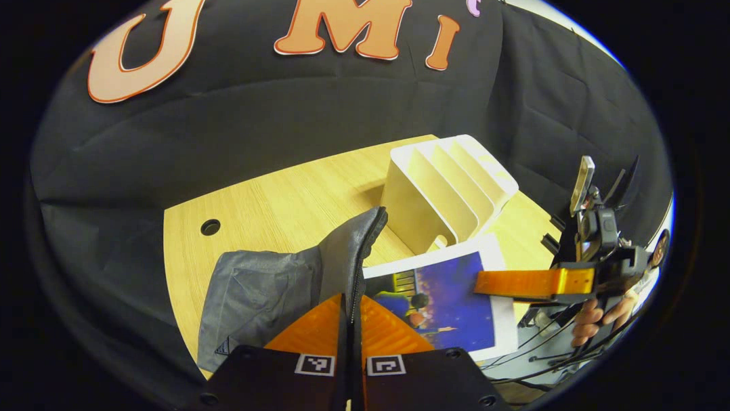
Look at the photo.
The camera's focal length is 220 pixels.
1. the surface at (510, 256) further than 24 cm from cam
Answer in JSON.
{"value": true}
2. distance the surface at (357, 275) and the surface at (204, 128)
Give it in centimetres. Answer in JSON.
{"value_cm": 47.4}
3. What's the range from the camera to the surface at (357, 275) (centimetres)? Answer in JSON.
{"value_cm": 13.8}
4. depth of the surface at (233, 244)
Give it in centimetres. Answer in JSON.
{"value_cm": 40.2}
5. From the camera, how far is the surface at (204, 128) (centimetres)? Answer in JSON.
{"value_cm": 35.1}
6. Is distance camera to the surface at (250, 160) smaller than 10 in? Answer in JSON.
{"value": false}
